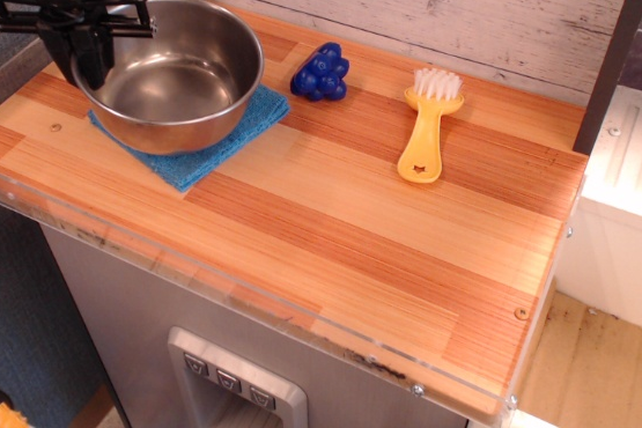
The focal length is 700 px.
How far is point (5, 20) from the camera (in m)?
0.439
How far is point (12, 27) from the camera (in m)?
0.442
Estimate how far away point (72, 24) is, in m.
0.434
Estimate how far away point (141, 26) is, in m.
0.428
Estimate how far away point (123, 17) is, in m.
0.431
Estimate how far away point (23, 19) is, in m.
0.438
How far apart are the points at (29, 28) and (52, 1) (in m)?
0.036
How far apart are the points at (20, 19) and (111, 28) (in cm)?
5.9
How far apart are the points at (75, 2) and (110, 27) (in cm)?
2.6
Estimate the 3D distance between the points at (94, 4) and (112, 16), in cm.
1.9
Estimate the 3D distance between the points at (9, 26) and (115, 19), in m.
0.070
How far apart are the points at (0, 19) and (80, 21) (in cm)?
5.3
